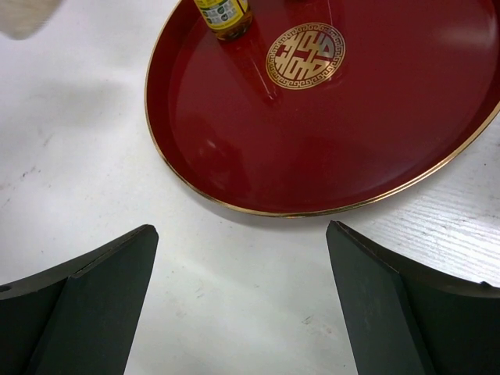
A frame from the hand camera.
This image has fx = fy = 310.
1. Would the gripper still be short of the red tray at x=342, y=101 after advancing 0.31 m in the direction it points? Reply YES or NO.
NO
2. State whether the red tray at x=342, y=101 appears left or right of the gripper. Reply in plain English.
That's right.
